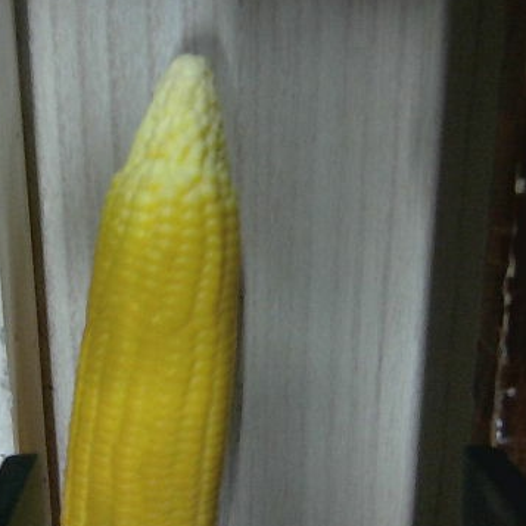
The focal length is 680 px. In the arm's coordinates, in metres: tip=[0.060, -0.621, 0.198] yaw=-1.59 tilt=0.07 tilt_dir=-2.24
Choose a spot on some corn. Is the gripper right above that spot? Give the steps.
Corn: pixel (161, 352)
Where the gripper would land: (226, 392)
Gap right in the picture ≈ -0.019 m
Gap up in the picture ≈ 0.015 m
Picture right, in the arm's axes = (cos(yaw), sin(yaw)) = (cos(-1.59), sin(-1.59)) = (-0.019, -1.000)
Picture up, in the arm's axes = (-sin(yaw), cos(yaw)) = (1.000, -0.019)
Move = gap right × picture right + gap up × picture up = -0.019 × (-0.019, -1.000) + 0.015 × (1.000, -0.019) = (0.015, 0.019) m
Target = tip + move = (0.060, -0.621) + (0.015, 0.019) = (0.075, -0.602) m
Distance to move = √(0.015² + 0.019²) = 0.024 m
Lined up (within 0.02 m)? 0.024 ≥ 0.02, so no
